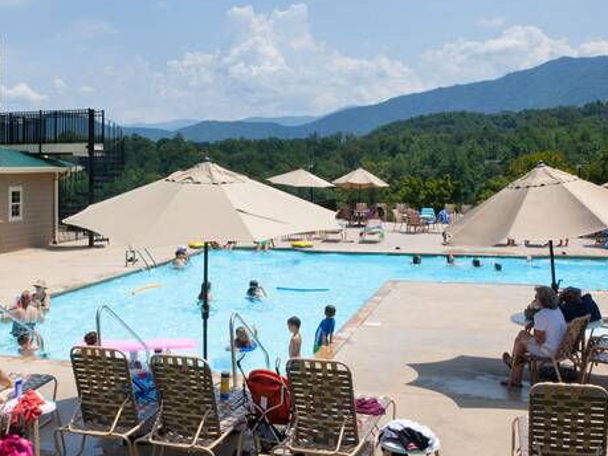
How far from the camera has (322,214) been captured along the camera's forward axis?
9.63 m

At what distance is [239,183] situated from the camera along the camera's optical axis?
30.1 feet

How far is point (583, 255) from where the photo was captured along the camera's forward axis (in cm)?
2563

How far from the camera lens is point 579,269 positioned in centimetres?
2516

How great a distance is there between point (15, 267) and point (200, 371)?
16087mm

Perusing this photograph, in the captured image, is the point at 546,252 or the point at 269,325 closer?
the point at 269,325

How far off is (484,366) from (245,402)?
14.3 ft

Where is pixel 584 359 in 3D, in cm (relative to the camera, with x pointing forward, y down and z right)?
(966, 143, 301)

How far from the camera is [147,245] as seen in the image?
806 cm

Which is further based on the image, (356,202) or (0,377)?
(356,202)

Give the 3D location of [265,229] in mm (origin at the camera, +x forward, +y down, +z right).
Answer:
(8305, 20, -372)

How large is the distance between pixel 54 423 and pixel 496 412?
4.39 meters

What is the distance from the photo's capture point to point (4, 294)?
1665 cm

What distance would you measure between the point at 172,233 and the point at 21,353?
5188mm

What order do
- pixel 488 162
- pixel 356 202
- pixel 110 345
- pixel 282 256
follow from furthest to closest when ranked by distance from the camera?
pixel 488 162 → pixel 356 202 → pixel 282 256 → pixel 110 345

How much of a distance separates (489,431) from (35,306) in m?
8.52

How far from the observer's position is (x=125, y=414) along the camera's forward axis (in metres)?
7.02

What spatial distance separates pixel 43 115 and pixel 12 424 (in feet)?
75.7

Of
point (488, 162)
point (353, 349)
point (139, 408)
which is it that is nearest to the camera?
point (139, 408)

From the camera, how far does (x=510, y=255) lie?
1030 inches

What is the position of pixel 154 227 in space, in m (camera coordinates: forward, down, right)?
(8.30, -0.01, -1.45)

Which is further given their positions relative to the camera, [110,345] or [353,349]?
[353,349]

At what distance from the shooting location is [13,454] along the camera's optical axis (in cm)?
673
